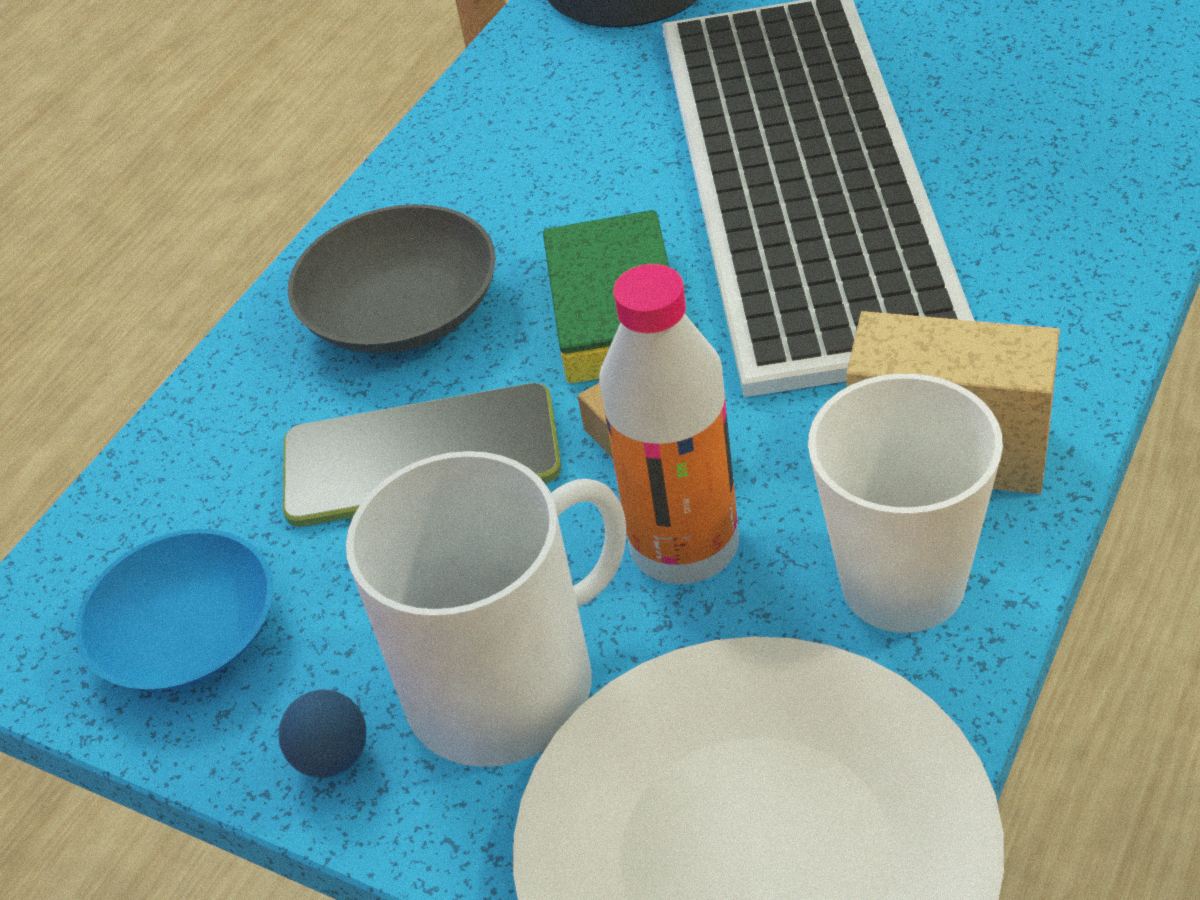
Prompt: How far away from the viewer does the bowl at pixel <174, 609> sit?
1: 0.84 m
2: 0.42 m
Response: 1

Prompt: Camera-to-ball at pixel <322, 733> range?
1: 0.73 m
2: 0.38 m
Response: 1

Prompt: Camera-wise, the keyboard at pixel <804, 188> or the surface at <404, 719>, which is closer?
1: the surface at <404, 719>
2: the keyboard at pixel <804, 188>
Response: 1

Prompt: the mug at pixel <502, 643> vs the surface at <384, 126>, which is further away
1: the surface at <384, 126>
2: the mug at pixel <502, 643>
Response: 1

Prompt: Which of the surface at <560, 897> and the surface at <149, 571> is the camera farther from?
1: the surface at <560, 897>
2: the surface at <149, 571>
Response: 2

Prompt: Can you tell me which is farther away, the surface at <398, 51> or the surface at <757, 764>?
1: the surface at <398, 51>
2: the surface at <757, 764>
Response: 1

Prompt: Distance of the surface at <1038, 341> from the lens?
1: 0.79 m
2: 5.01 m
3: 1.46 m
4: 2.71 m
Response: 1

